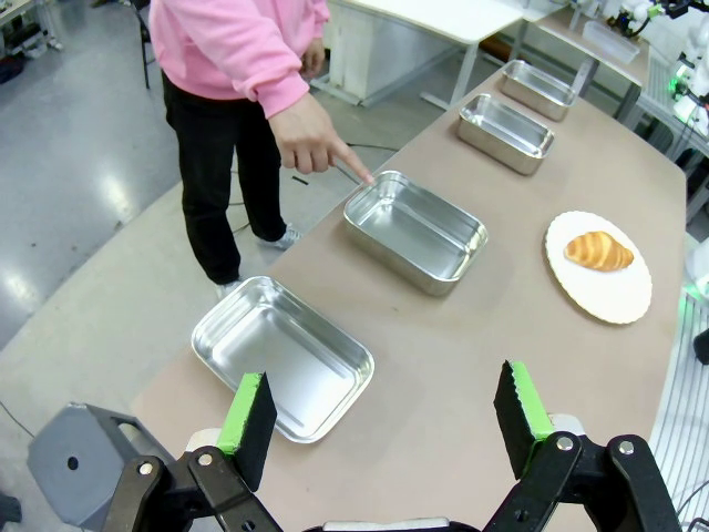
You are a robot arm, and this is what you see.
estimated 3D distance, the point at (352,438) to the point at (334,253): 0.254 m
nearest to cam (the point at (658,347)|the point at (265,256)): the point at (658,347)
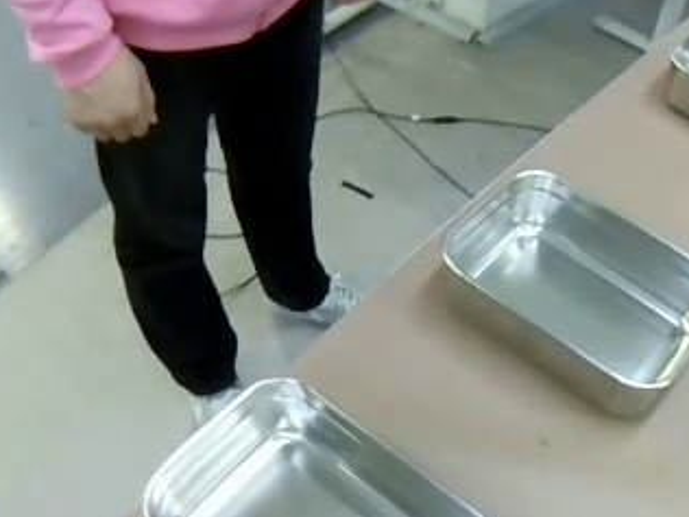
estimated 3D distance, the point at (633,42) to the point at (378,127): 0.877 m
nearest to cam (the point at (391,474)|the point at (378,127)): the point at (391,474)
